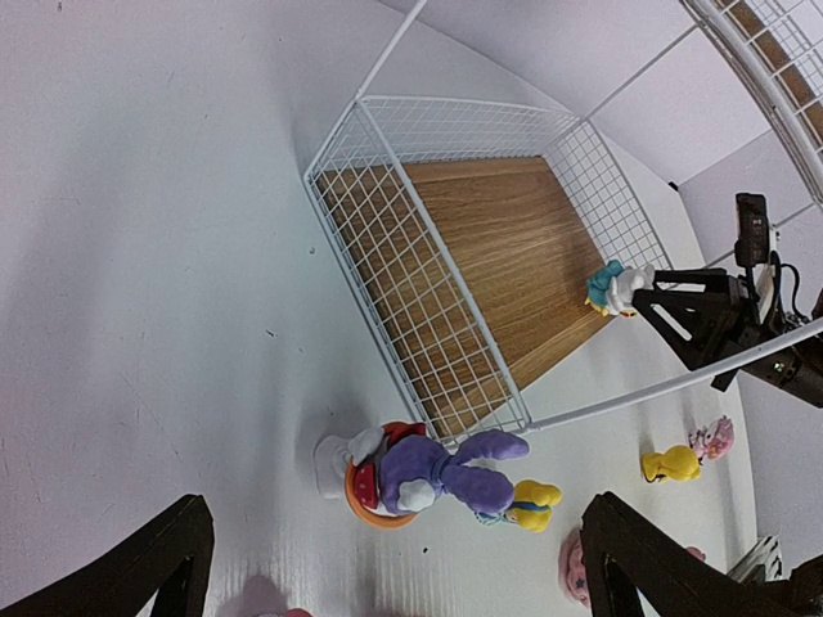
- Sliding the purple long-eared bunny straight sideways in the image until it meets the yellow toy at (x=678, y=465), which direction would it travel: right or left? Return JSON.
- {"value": "right"}
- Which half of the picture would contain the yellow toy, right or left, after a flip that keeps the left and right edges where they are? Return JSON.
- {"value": "right"}
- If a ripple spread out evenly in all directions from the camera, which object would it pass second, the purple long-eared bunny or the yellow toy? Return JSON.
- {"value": "the yellow toy"}
